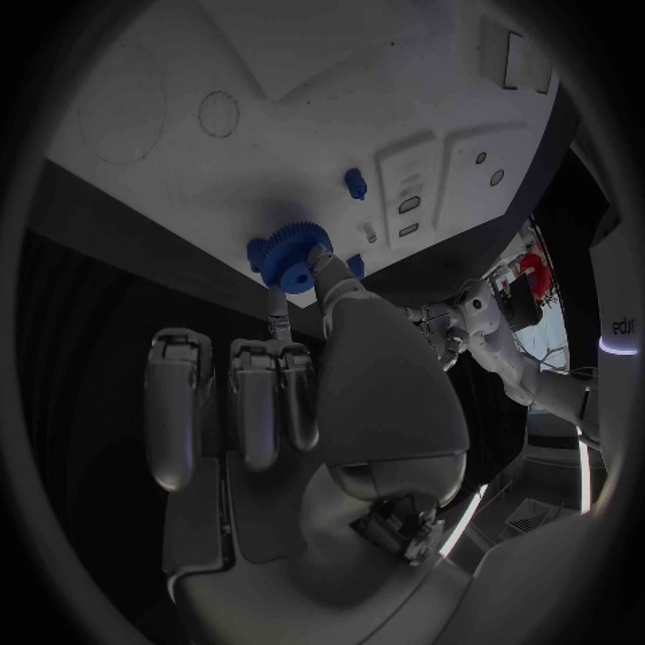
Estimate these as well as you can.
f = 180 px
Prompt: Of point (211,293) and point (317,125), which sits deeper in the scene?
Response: point (211,293)

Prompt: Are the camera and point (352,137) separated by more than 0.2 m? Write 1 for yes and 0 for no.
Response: 0

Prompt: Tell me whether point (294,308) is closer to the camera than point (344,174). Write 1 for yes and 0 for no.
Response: 0

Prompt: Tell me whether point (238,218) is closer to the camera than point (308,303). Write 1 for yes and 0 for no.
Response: 1

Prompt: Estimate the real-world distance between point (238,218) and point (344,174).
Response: approximately 0.088 m

